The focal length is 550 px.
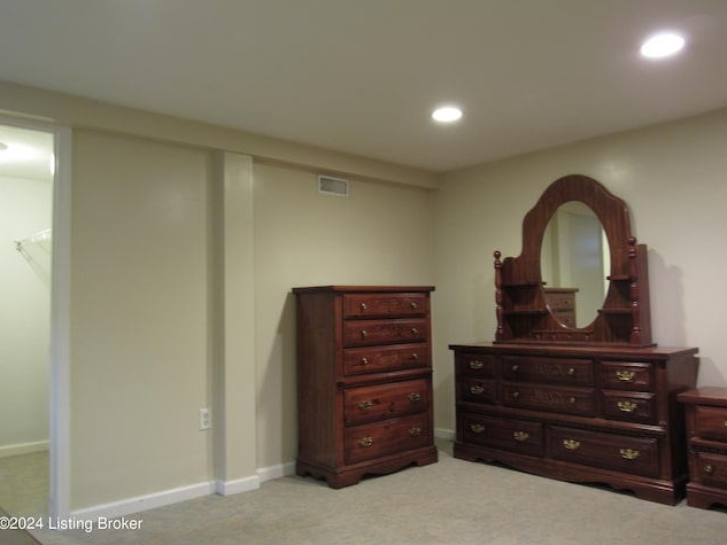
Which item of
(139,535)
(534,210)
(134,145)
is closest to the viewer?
(139,535)

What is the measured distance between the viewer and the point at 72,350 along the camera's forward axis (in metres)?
2.91

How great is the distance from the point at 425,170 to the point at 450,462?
7.78 ft

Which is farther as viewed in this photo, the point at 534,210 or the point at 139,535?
the point at 534,210

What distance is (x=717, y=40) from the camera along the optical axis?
2.40 meters

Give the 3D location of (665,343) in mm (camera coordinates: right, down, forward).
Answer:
(1894, 446, 3451)

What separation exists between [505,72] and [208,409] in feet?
8.37

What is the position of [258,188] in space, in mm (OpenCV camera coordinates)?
(-708, -568, 3730)

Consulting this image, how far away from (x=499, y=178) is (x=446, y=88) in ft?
5.46

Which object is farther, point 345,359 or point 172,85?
point 345,359

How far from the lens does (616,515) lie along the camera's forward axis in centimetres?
283

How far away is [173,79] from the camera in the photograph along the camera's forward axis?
2.72m

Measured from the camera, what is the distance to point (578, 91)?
2.96m

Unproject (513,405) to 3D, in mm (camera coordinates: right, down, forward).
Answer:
(1014, 898, 3709)

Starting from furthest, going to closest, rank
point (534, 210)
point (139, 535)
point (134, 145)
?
1. point (534, 210)
2. point (134, 145)
3. point (139, 535)

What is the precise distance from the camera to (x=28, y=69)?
2.56m

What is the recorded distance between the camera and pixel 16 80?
8.85ft

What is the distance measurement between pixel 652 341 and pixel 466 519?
1669 millimetres

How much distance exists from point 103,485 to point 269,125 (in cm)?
227

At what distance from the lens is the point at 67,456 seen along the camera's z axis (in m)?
2.86

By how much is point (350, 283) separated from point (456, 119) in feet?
4.87

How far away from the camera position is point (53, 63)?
8.23 feet
